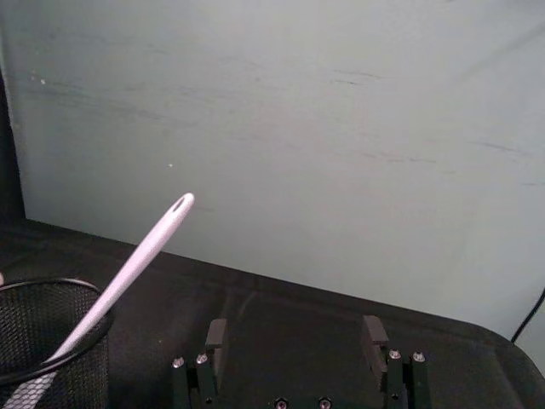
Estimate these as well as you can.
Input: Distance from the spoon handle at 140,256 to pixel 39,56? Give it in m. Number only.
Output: 0.827
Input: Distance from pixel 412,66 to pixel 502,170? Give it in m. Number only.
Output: 0.267
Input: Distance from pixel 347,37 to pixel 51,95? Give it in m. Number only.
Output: 0.678
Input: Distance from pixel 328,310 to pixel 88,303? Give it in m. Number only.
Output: 0.265
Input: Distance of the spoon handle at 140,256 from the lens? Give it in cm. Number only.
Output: 16.9
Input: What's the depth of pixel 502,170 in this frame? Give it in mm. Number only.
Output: 642
